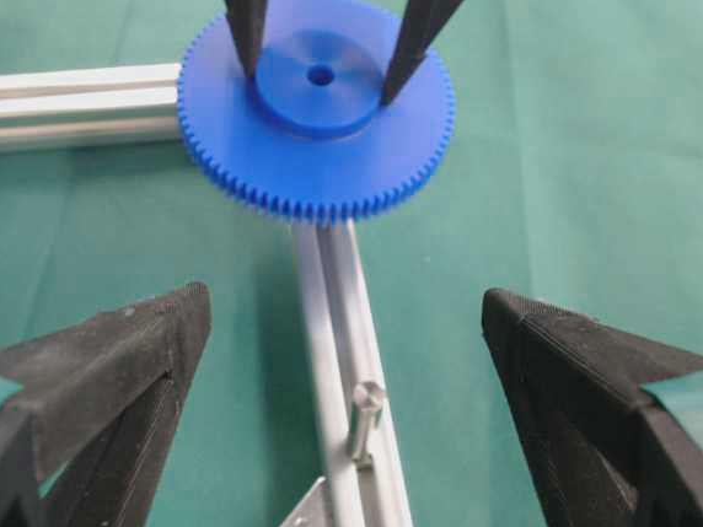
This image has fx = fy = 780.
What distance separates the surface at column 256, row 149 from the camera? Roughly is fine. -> about 25 centimetres
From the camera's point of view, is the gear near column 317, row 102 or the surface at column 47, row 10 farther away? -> the surface at column 47, row 10
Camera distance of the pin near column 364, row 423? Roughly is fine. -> about 24 centimetres
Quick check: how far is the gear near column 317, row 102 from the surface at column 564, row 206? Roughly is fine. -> about 16 centimetres
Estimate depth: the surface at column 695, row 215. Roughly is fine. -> about 37 centimetres
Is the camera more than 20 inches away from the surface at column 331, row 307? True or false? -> false
